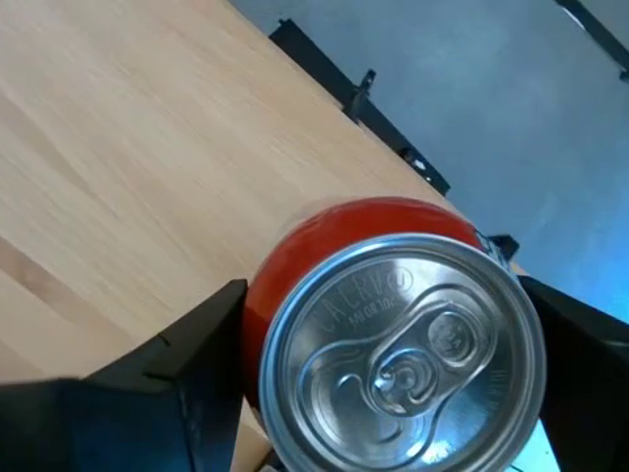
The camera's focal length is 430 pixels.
Query: Work out how far point (347, 336) is from point (408, 315).
A) 1.2 centimeters
B) 2.4 centimeters
Result: A)
Query: Please tell me the depth of point (347, 336) as seen from the camera.
A) 7.7 centimeters
B) 5.4 centimeters
Result: A)
Query: Point (573, 219) — depth?
A) 87.2 centimeters
B) 53.4 centimeters
C) 142.2 centimeters
Result: C)
Query: From the camera, how far is point (319, 207)?
A) 3.0 centimeters
B) 13.5 centimeters
C) 28.4 centimeters
D) 6.4 centimeters
Result: C)
Query: which is deeper point (323, 408) or point (518, 202)
A) point (323, 408)
B) point (518, 202)
Result: B)
